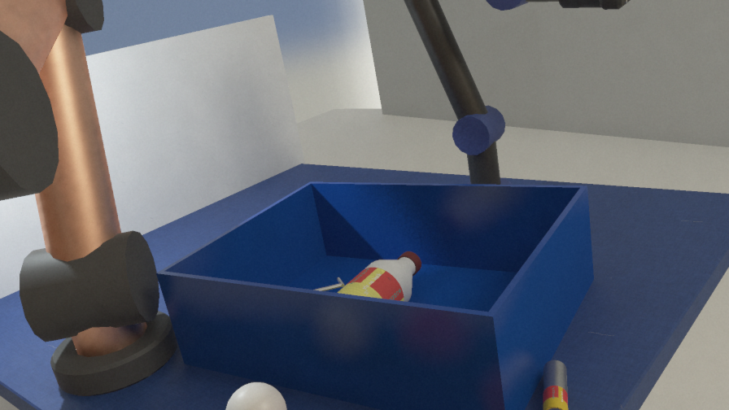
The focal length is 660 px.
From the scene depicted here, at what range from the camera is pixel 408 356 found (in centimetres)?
58.7

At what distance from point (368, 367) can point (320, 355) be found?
0.185 feet

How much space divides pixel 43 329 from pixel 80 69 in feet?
0.982

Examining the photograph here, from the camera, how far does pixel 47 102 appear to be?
48.7 centimetres

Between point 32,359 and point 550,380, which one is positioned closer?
point 550,380

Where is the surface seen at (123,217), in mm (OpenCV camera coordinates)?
(-452, 24, 1233)

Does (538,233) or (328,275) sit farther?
(328,275)

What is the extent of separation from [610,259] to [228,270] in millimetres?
483

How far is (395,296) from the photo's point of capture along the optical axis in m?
0.754

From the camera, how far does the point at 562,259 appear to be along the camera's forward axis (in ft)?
2.232

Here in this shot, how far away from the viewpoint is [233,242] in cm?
83.1

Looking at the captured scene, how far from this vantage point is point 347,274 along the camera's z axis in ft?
3.032

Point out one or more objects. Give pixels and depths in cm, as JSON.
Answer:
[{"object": "battery", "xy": [555, 386], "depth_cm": 58.5}]

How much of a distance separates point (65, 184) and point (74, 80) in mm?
121

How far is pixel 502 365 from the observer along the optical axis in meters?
0.543

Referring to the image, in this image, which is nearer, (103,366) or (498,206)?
(103,366)

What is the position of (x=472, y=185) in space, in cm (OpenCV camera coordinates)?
(13.6, -2.5, 82.9)

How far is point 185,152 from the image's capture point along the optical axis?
1.320 metres
